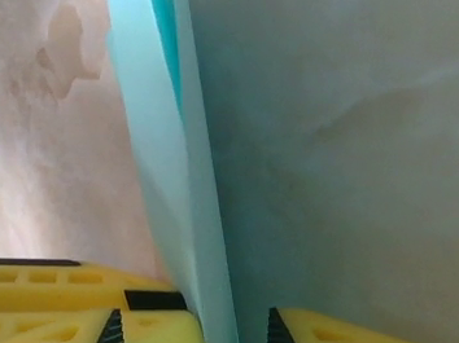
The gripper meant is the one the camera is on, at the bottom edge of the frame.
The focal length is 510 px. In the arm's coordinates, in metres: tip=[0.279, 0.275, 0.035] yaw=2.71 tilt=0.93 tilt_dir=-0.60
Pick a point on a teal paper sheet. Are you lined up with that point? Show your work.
Teal paper sheet: at (169, 199)
Spot straight below the gripper: (289, 284)
Offset right in the picture ≈ -0.037 m
Offset up in the picture ≈ 0.007 m
Picture right, in the arm's axes = (cos(yaw), sin(yaw)) = (cos(2.71), sin(2.71)) = (-0.908, 0.418)
Picture up, in the arm's axes = (-sin(yaw), cos(yaw)) = (-0.418, -0.908)
Move = offset right × picture right + offset up × picture up = -0.037 × (-0.908, 0.418) + 0.007 × (-0.418, -0.908) = (0.031, -0.022) m
New position = tip + move = (0.279, 0.275) + (0.031, -0.022) = (0.310, 0.253) m
Distance to move = √(0.031² + (-0.022)²) = 0.038 m
Lined up (within 0.02 m)? 0.038 ≥ 0.02, so no
